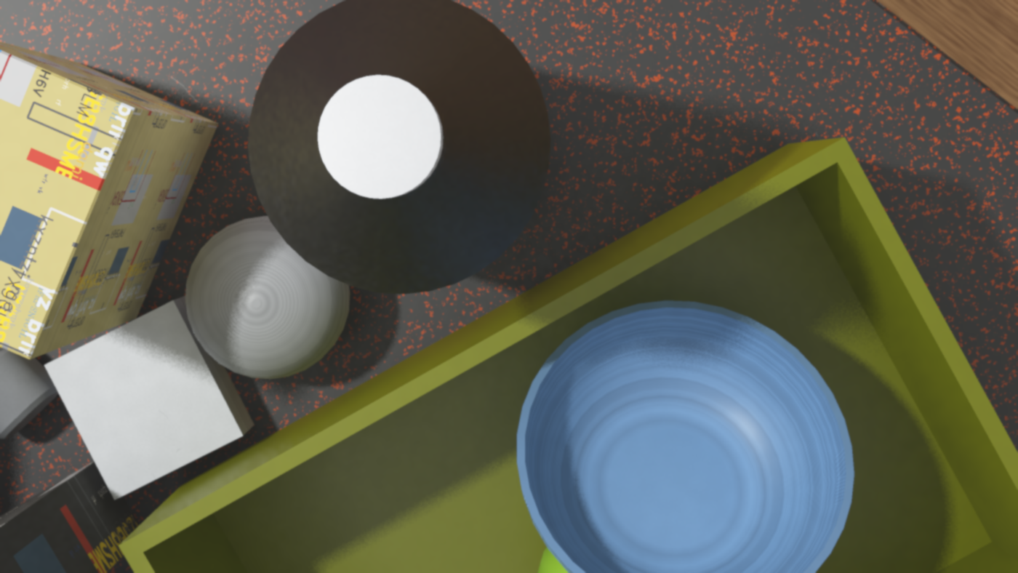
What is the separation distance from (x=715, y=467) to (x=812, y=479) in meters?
0.04

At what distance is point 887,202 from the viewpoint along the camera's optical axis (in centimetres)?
72.5

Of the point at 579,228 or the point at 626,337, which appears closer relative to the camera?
the point at 626,337

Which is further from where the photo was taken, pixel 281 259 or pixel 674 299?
pixel 674 299

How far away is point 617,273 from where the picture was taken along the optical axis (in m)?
0.61

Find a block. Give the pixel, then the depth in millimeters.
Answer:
[148,398], 698 millimeters

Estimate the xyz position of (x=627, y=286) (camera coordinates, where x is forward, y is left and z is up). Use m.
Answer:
(0.724, -0.051, 0.000)

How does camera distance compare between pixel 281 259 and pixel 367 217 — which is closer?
pixel 367 217

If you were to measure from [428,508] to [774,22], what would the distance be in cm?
25.5

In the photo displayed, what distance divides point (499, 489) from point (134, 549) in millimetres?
176

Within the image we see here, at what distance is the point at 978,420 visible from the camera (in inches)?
24.12

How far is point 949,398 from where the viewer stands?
2.113ft

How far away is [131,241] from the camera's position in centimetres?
64.6

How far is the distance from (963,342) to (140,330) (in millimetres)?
349

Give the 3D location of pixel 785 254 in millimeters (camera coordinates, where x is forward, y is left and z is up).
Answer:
(724, -118, 14)

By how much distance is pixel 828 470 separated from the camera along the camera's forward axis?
65.0 centimetres

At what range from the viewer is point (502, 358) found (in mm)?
726

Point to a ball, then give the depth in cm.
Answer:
[262, 302], 66.0 cm

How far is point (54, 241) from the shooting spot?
0.56 metres
